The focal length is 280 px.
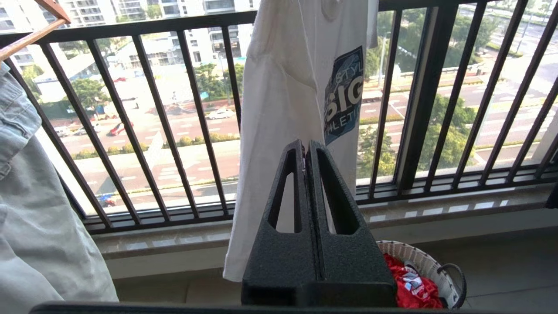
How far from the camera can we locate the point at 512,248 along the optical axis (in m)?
1.21

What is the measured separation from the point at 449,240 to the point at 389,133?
0.60m

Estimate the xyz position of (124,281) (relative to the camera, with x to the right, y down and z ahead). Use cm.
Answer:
(-62.4, 47.7, 111.6)

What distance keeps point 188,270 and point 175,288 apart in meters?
0.11

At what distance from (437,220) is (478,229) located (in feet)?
0.76

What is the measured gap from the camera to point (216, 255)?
1073 millimetres

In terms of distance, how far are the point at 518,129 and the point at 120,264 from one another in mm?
1623

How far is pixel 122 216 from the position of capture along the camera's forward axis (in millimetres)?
1080

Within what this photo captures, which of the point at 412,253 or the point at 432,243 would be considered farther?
the point at 432,243

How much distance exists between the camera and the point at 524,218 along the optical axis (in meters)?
1.24

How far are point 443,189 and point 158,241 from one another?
3.840 ft

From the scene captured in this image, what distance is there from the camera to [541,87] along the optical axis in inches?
40.85

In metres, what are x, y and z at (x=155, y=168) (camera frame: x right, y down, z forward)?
(-0.447, 0.024, 1.001)

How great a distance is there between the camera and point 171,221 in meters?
1.04

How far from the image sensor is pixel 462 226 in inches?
48.24

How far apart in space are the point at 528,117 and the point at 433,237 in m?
0.60

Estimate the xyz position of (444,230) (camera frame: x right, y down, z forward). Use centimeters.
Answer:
(70.2, 29.8, 122.9)

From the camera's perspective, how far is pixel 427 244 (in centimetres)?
125.4

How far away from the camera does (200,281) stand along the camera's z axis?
1.14 metres
